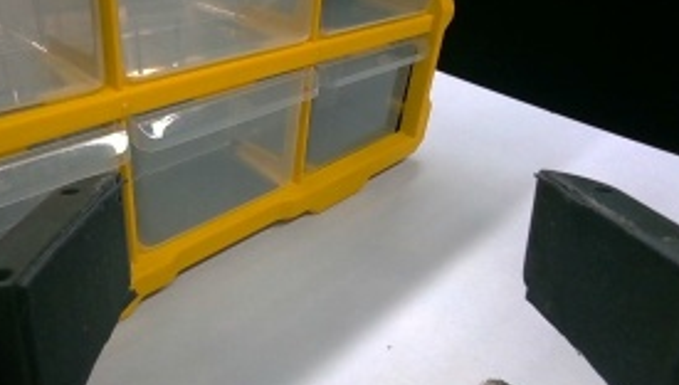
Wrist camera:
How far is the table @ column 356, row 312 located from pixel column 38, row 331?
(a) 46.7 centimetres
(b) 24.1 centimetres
(b)
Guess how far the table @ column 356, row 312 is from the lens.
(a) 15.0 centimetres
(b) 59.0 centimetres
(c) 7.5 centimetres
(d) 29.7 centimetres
(d)
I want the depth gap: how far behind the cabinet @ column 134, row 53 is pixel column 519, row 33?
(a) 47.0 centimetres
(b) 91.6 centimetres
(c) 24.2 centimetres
(b)
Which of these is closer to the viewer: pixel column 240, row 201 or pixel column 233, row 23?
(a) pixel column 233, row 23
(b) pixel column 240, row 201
(a)
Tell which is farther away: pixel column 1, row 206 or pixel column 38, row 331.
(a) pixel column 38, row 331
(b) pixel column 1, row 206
(b)
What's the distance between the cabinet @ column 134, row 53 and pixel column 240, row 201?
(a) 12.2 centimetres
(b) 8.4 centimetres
(a)
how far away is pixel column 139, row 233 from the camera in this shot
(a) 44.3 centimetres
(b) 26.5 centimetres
(b)
